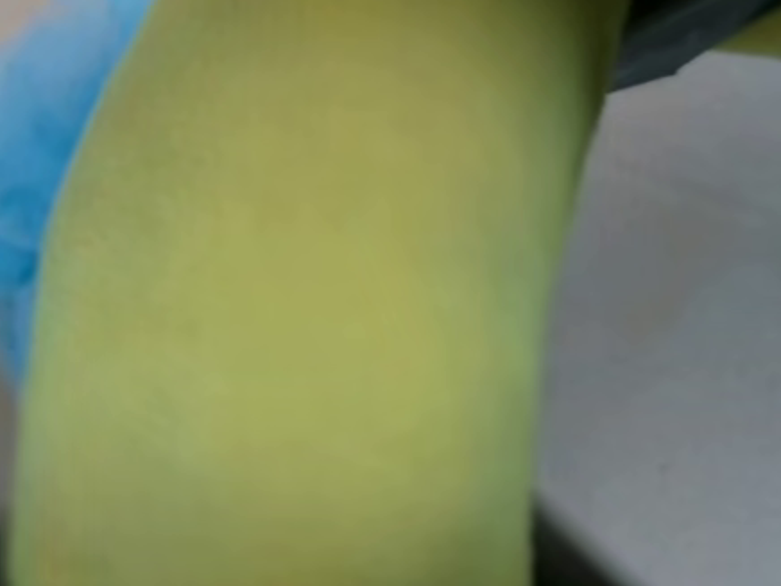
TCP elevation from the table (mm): 247
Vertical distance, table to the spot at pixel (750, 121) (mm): 0
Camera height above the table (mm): 366
